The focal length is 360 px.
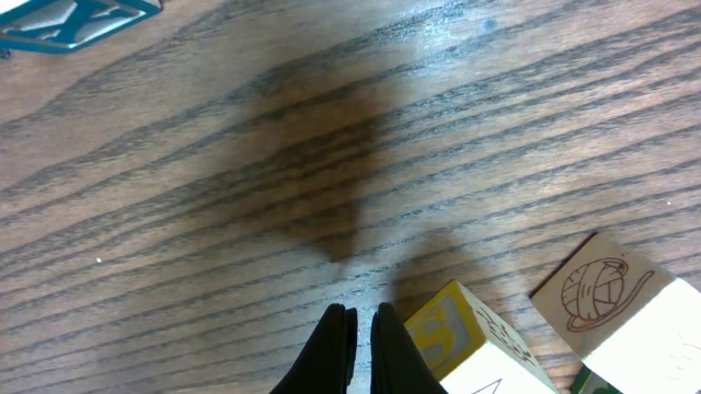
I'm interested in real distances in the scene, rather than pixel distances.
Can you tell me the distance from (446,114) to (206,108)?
0.219 ft

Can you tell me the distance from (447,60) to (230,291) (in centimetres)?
9.5

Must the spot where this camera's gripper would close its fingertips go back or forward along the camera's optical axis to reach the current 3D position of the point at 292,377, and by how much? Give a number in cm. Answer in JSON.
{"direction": "back", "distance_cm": 3.6}

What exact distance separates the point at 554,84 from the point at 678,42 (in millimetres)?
33

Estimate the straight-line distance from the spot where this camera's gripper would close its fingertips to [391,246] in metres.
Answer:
0.027

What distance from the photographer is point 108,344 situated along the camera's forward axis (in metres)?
0.121

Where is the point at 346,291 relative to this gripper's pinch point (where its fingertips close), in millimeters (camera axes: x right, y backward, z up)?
(-1, -20, 3)

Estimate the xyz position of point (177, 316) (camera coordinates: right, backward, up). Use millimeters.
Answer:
(-58, -118, -40)

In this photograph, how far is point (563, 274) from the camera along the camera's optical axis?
10.9cm

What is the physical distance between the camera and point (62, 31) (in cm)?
8.0

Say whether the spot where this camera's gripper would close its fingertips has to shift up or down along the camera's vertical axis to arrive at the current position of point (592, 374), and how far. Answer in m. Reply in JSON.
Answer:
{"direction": "down", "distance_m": 0.027}

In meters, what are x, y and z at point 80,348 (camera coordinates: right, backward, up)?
(-0.094, -0.122, -0.052)

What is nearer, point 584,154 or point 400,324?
point 400,324

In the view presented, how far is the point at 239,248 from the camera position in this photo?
11.1 centimetres

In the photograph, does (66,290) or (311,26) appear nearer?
(311,26)

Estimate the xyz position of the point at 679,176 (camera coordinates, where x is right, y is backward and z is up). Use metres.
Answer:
(0.097, -0.104, 0.006)

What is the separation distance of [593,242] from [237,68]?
0.379 ft

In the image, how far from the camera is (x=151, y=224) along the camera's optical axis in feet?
0.356

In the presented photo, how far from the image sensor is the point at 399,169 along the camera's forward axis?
0.103m

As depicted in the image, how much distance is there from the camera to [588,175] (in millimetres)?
104

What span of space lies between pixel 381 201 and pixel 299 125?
3.3 cm

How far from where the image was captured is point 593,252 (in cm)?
10.5

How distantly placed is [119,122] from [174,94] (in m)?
0.018

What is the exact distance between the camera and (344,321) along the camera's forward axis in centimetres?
8.2

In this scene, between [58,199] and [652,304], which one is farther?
[58,199]
